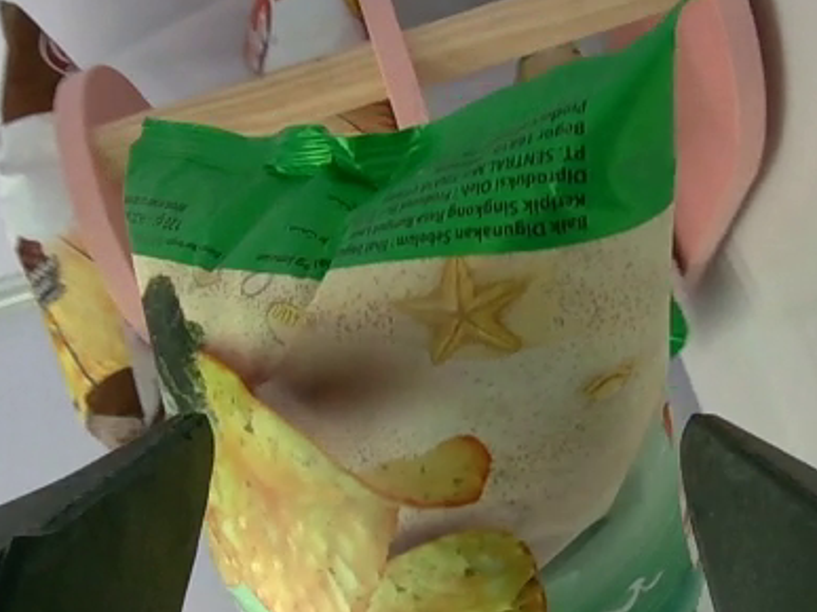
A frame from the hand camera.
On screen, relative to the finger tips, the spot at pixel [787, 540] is lower.
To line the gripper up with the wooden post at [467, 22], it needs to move 1.0 centimeters to the right.
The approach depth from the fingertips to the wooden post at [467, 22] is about 29.7 centimeters.
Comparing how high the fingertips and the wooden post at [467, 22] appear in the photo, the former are lower.
